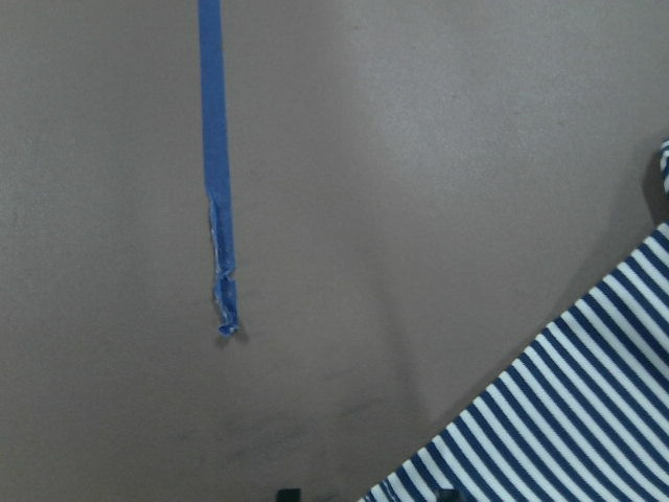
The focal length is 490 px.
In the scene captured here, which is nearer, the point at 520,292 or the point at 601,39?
the point at 520,292

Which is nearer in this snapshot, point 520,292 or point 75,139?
point 520,292

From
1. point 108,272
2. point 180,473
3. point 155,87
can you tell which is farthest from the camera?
point 155,87

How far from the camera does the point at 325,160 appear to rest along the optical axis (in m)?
0.19

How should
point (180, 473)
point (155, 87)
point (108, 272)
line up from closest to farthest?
point (180, 473) → point (108, 272) → point (155, 87)

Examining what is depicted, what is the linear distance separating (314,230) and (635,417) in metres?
0.13

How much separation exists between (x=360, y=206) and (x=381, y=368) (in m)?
0.06

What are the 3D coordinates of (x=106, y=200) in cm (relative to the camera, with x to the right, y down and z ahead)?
(-9.1, -2.1, 19.2)

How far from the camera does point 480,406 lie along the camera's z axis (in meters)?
0.17

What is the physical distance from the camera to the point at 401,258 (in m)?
0.18

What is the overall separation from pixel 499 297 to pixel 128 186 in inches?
5.86

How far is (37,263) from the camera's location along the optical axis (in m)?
0.19

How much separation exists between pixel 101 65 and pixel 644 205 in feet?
0.75

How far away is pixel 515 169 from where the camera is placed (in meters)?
0.19

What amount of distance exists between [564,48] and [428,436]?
6.48 inches

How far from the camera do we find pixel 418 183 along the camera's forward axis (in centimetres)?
18.8

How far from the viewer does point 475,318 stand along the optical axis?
0.17 meters

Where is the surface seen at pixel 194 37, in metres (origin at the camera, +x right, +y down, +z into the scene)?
(-0.061, -0.094, 0.211)

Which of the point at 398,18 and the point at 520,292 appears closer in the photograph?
the point at 520,292

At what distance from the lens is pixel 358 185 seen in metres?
0.19

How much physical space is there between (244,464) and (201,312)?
0.181 feet

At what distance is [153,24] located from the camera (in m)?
0.21

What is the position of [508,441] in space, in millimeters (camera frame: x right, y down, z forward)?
(58, 63, 162)
